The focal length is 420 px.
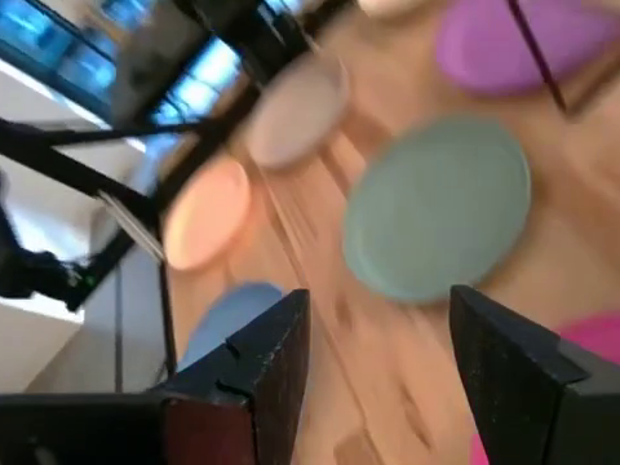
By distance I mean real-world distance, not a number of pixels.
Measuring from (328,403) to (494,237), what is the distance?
0.685ft

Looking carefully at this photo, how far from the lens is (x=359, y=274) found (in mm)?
404

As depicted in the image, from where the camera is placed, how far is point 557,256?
0.980 feet

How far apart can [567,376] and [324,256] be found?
1.335 feet

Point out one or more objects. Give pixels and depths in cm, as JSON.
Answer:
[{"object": "teal green plate", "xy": [438, 206], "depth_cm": 38.8}]

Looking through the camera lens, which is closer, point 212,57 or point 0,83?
point 212,57

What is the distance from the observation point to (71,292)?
0.858 metres

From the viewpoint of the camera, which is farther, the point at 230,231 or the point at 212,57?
the point at 212,57

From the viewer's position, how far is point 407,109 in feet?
1.562

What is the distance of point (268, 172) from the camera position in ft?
2.028

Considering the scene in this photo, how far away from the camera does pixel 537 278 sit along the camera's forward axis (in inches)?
11.88

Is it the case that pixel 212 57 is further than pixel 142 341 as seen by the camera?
No

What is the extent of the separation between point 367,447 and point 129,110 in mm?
961

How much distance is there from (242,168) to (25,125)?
1.100 feet

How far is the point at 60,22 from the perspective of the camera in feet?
10.076

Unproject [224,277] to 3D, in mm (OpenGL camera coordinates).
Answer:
(-116, -61, -581)

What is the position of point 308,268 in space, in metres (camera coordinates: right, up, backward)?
(-0.001, -0.040, -0.476)

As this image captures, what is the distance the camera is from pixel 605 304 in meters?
0.265
